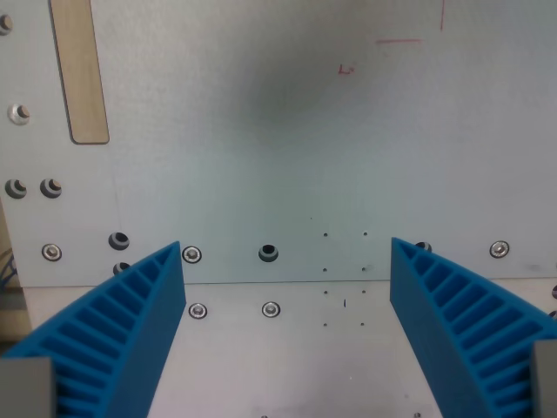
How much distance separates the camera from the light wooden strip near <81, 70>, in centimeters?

approximately 41.7 centimeters

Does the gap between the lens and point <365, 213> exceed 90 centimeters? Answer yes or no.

no

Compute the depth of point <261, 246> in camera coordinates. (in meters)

approximately 0.479 meters

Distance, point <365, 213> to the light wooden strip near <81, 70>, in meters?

approximately 0.263 meters

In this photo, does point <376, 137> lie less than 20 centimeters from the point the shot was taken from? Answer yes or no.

no

